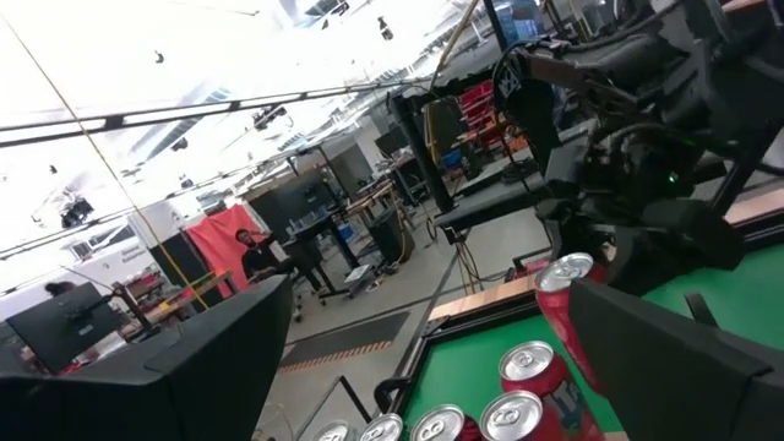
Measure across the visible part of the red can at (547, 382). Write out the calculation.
Real size ~ 10.0 cm
Edge pixels: (507, 353), (594, 418)
Apparent size = sqrt((594 - 507)**2 + (418 - 353)**2) = 109 px
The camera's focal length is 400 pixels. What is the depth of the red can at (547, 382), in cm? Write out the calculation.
Depth = focal length * real size / apparent size = 400 * 10.0 / 109 = 36.7 cm
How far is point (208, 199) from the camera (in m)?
4.835
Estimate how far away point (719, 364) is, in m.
0.062
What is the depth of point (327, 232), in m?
4.810
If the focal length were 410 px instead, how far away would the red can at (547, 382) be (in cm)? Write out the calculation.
Depth = focal length * real size / apparent size = 410 * 10.0 / 109 = 37.6 cm
